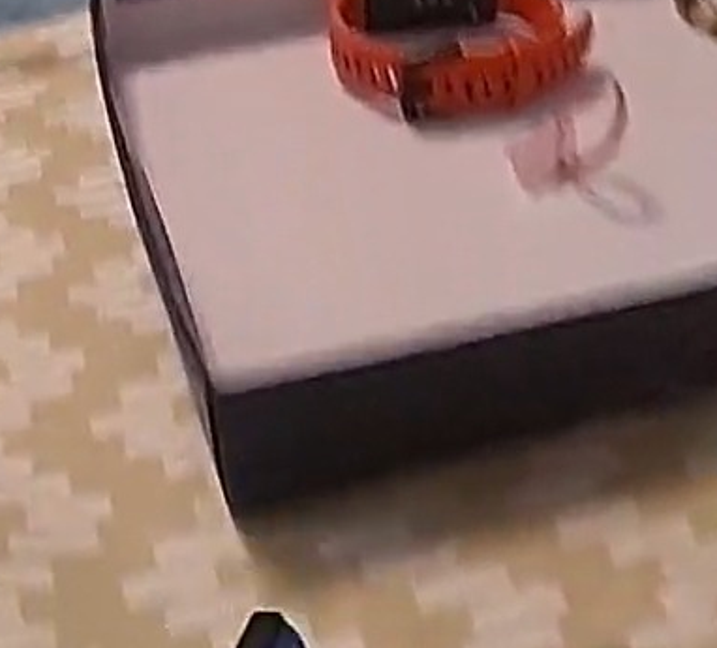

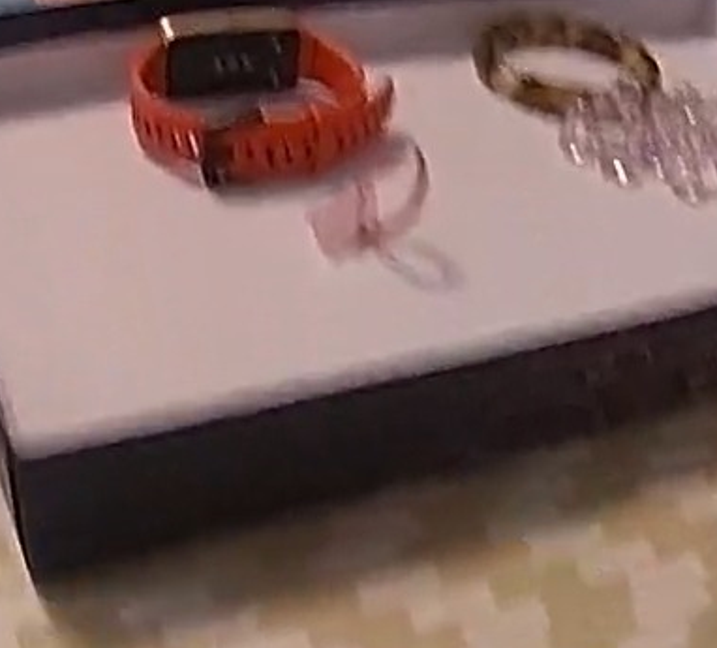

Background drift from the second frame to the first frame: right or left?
right
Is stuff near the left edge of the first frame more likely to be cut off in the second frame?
yes
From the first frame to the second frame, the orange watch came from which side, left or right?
right
